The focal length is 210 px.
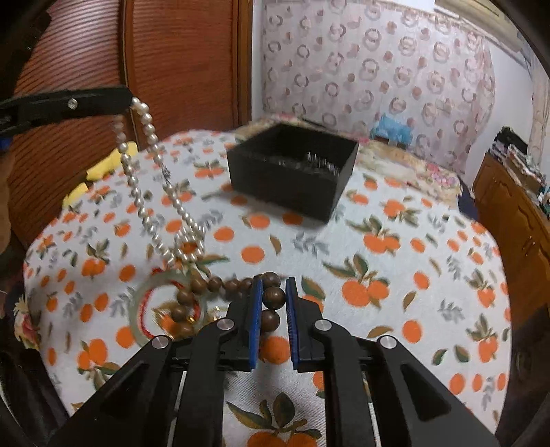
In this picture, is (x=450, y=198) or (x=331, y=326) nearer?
(x=331, y=326)

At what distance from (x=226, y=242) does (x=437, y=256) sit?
9.25 inches

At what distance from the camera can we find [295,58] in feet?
5.068

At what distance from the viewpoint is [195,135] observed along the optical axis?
1.345 ft

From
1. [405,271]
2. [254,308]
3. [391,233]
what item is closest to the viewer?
[254,308]

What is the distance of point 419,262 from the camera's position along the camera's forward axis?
0.185 m

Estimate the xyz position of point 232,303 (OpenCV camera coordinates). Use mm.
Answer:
(-19, 34, 96)

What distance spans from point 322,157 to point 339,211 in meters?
0.103

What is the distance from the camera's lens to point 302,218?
227 mm

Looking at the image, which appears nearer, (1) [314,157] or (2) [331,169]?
(2) [331,169]

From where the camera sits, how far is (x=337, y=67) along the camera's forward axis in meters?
1.445

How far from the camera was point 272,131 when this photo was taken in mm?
288

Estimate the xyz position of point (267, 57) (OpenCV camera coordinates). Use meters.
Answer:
(-0.065, -1.810, 1.638)

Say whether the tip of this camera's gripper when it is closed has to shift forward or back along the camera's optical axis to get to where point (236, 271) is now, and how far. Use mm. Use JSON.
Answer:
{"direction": "forward", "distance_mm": 51}

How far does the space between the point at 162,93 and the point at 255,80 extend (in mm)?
1542

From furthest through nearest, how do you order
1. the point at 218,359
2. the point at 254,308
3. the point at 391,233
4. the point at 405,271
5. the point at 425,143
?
the point at 425,143 > the point at 391,233 > the point at 405,271 > the point at 254,308 > the point at 218,359

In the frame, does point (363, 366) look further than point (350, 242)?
No

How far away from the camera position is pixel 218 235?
0.209m

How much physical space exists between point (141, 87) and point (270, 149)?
79.3cm

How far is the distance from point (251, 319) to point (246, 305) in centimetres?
1.1

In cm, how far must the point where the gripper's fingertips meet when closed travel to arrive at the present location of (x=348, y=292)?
7.3

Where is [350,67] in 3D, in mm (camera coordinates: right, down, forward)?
(689, -1483, 1392)

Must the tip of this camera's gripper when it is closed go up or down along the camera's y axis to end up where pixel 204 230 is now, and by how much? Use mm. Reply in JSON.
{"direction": "up", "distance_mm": 39}

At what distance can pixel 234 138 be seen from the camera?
38.3 cm

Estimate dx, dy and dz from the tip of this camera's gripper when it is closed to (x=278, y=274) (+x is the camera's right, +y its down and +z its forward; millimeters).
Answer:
(3, -1, 50)

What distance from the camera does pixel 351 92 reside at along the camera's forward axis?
5.095ft
